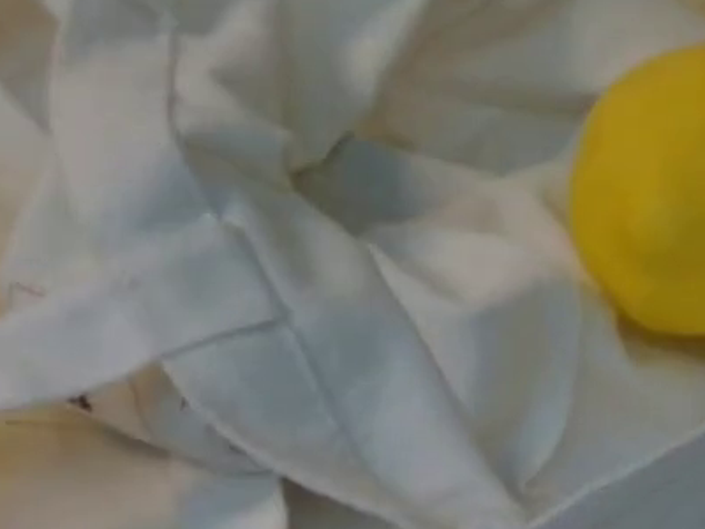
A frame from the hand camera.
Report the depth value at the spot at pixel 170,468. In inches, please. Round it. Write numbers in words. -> fifteen inches
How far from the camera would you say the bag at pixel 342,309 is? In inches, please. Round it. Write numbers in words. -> thirteen inches
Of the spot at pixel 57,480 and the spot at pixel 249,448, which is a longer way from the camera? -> the spot at pixel 57,480
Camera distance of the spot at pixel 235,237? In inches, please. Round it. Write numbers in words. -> thirteen inches
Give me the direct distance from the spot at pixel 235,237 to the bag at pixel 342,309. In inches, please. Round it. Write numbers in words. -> one inch
